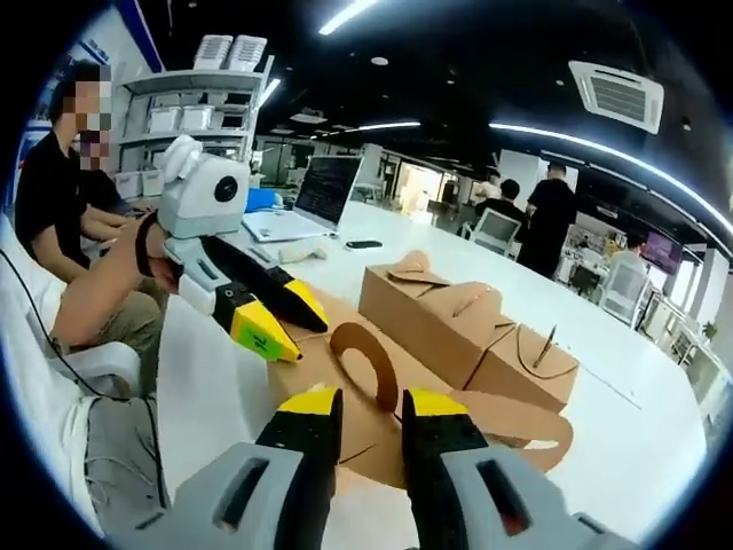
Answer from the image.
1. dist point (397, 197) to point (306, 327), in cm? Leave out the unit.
559.0
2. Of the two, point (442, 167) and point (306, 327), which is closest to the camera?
point (306, 327)
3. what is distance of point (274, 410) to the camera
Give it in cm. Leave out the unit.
17.8
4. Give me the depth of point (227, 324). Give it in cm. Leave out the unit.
13.4
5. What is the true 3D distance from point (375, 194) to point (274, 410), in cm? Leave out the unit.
535.4
